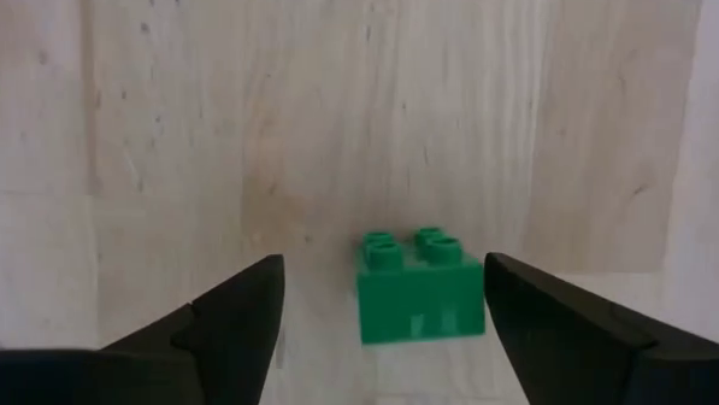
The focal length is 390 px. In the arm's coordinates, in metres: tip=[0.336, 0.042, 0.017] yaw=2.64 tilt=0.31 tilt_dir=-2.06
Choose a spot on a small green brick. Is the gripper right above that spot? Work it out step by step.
Small green brick: pixel (419, 277)
Spot straight below the gripper: (382, 268)
Offset right in the picture ≈ 0.009 m
Offset up in the picture ≈ 0.000 m
Picture right, in the arm's axes = (cos(yaw), sin(yaw)) = (cos(2.64), sin(2.64)) = (-0.877, 0.481)
Picture up, in the arm's axes = (-sin(yaw), cos(yaw)) = (-0.481, -0.877)
Move = offset right · picture right + offset up · picture up = 0.009 · (-0.877, 0.481) + 0.000 · (-0.481, -0.877) = (-0.008, 0.004) m
Target = tip + move = (0.336, 0.042) + (-0.008, 0.004) = (0.328, 0.046) m
Distance to move = √((-0.008)² + 0.004²) = 0.009 m
Lined up (within 0.02 m)? 0.009 < 0.02, so yes
